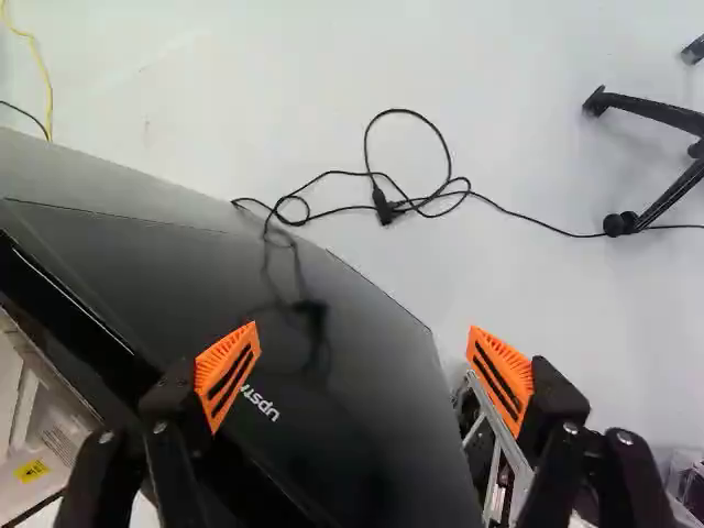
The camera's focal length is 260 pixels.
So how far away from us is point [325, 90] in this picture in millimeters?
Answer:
Maybe 928 mm.
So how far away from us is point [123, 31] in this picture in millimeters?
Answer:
Maybe 1081 mm.
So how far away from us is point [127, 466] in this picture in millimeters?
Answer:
Maybe 100 mm.
